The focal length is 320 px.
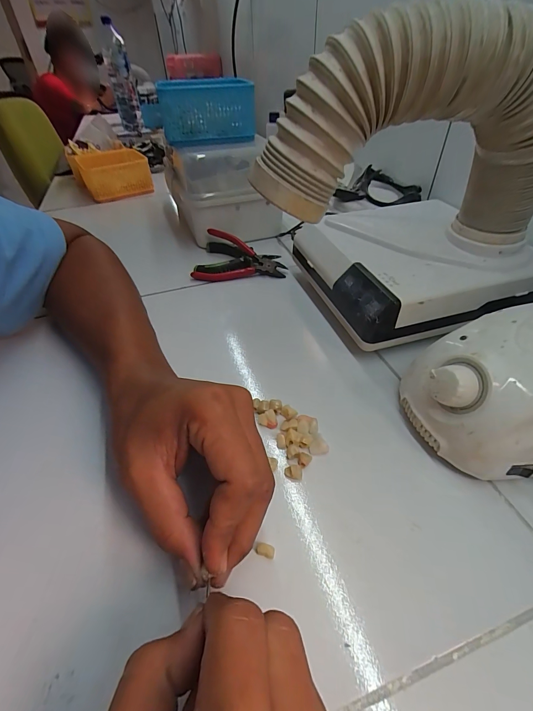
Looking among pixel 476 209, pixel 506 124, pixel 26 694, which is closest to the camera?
pixel 26 694

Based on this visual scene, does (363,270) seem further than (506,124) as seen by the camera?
Yes

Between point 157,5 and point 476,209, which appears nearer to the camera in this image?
point 476,209

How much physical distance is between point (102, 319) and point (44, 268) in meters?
0.09

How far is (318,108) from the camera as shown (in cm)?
19.2

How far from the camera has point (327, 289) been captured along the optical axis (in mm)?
345

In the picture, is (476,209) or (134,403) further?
(476,209)

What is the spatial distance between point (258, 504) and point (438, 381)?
145 millimetres

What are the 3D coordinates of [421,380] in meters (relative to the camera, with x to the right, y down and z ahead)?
(0.120, 0.019, 0.250)

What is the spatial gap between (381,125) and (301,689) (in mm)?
298

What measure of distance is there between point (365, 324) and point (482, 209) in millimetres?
146

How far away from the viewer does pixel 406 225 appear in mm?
365

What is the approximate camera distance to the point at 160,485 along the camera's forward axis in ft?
0.59

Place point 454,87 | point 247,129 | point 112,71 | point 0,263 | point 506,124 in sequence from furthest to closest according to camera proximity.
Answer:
point 112,71
point 247,129
point 0,263
point 506,124
point 454,87

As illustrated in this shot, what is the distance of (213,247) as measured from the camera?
0.48m

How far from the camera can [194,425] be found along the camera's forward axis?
17.5 centimetres

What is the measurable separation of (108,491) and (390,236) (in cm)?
35.2

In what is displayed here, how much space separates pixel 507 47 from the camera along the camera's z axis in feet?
0.62

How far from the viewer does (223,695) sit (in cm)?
10.0

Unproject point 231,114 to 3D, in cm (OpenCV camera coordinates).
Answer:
(-4.6, -31.6, 42.2)

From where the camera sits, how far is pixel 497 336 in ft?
0.74

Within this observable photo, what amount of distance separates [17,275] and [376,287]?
31.6cm

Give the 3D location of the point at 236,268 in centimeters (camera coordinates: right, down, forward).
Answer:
(-4.1, -11.7, 43.5)
